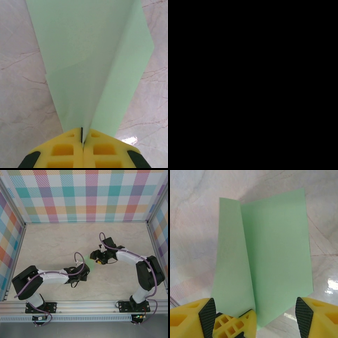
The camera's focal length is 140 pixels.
The horizontal offset in the image from the tool tip to the paper located at (273, 254) is 22 mm right.
The forward distance from the fingertips along the tool axis to the paper located at (273, 254) is 82 mm.
